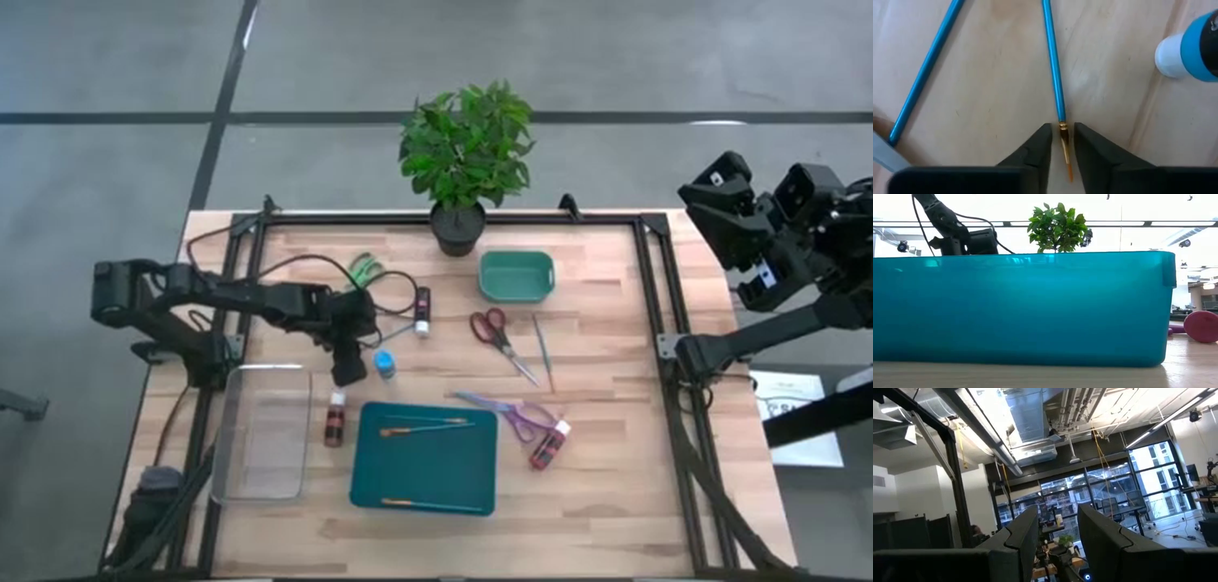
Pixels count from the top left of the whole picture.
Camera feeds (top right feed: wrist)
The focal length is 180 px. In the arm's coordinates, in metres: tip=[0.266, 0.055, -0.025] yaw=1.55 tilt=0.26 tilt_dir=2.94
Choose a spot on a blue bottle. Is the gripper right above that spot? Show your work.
Blue bottle: at (1197, 46)
Where the gripper would land: (1063, 129)
Offset right in the picture ~ 0.049 m
Offset up in the picture ~ 0.043 m
Picture right, in the arm's axes = (cos(yaw), sin(yaw)) = (cos(1.55), sin(1.55)) = (0.021, 1.000)
Picture up, in the arm's axes = (-sin(yaw), cos(yaw)) = (-1.000, 0.021)
Move = offset right * picture right + offset up * picture up = 0.049 * (0.021, 1.000) + 0.043 * (-1.000, 0.021) = (-0.042, 0.050) m
New position = tip + move = (0.266, 0.055) + (-0.042, 0.050) = (0.224, 0.105) m
Length of the move = sqrt((-0.042)**2 + 0.050**2) = 0.065 m
Lined up (within 0.02 m)? 0.065 >= 0.02, so no
